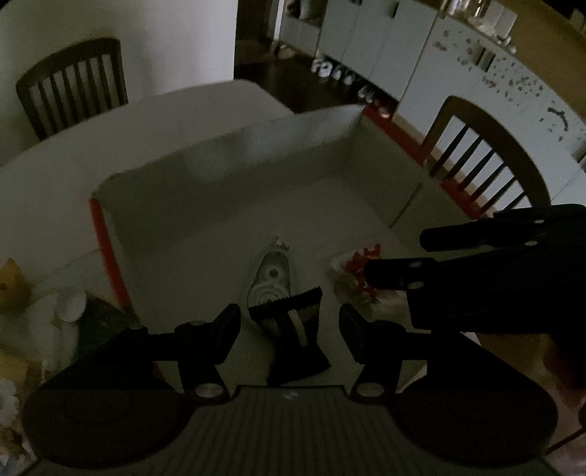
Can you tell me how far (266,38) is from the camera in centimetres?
232.0

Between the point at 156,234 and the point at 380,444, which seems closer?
the point at 380,444

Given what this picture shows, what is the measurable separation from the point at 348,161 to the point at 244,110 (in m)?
0.197

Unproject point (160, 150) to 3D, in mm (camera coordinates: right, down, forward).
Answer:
(-177, -132, 332)

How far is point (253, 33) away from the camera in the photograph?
2290mm

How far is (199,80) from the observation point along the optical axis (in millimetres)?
1030

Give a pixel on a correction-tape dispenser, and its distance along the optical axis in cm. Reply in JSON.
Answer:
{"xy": [271, 278], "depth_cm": 24.9}

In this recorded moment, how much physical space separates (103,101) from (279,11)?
2.275 m

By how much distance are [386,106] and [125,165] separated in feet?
6.660

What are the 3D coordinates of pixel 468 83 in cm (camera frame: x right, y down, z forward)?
(106.5, -98.0, 117.5)

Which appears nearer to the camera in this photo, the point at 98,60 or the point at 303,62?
the point at 98,60

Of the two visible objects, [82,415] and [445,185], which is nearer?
[82,415]

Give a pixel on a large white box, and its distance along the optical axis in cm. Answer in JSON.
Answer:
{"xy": [227, 171], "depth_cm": 23.3}

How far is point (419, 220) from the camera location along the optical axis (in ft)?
0.881

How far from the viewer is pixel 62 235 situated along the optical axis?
0.246 meters

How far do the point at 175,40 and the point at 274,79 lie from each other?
1305 mm

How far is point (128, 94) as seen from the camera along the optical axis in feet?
2.868

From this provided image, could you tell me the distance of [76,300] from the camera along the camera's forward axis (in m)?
0.210

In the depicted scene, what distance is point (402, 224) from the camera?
0.964ft
